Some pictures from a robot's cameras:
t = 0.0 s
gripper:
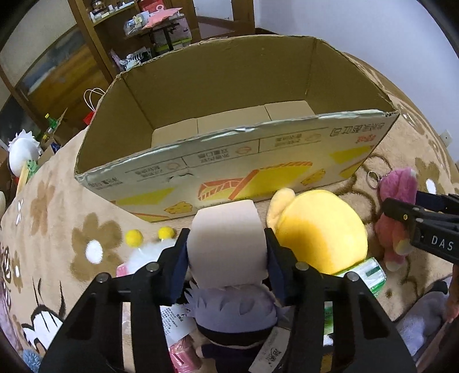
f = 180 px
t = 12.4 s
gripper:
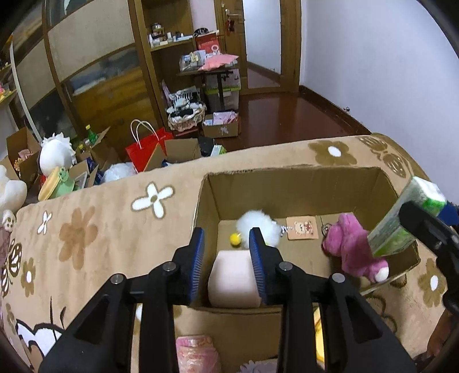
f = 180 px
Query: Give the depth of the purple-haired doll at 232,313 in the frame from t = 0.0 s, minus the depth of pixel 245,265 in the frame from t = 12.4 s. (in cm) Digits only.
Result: -7.4
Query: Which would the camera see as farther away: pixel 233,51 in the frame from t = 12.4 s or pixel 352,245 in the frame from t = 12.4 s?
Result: pixel 233,51 in the frame from t = 12.4 s
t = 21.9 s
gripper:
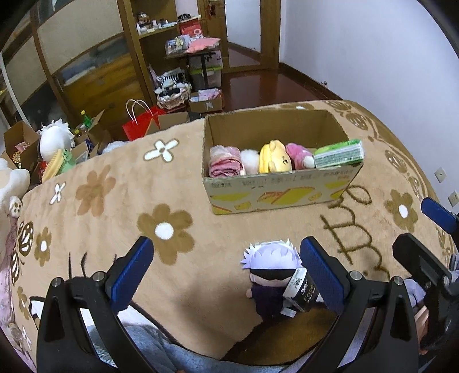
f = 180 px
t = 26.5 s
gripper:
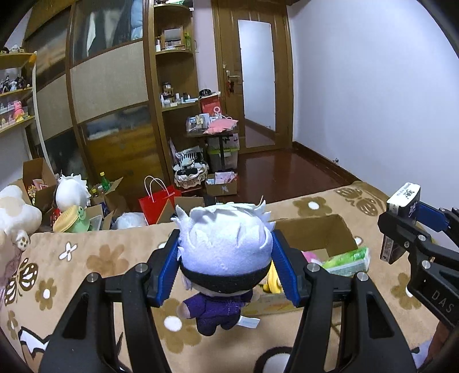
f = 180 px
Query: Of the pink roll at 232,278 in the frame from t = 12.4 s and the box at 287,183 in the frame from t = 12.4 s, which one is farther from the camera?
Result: box
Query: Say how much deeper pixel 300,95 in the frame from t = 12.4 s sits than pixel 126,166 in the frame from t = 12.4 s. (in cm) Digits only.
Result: 98.1
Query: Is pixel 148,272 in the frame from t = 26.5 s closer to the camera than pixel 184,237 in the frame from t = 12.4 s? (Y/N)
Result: Y
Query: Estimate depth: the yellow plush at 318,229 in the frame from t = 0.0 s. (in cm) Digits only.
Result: 12.0
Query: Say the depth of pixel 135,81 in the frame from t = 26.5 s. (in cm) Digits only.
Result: 94.6
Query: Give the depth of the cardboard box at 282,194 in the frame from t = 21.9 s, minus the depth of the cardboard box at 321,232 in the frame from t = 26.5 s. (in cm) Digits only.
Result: -6.9
